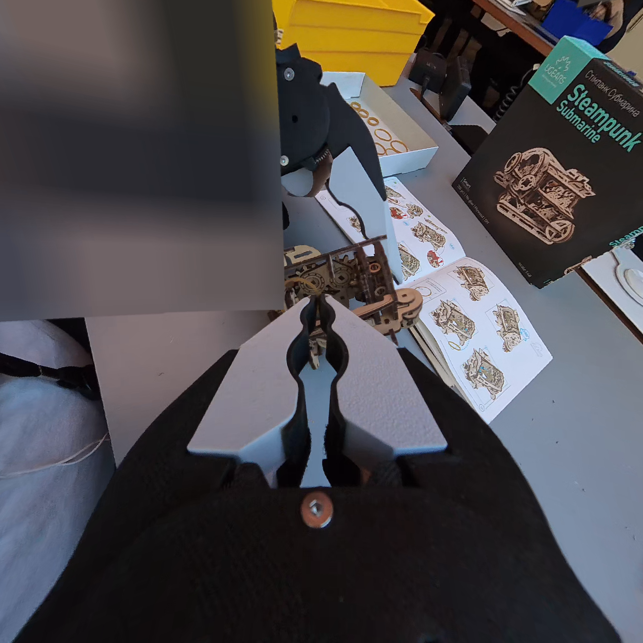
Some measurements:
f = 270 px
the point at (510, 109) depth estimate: 0.322 m
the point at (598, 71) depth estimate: 0.254 m
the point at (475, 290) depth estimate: 0.302 m
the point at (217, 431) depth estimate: 0.068 m
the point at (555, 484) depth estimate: 0.237 m
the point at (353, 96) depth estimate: 0.452 m
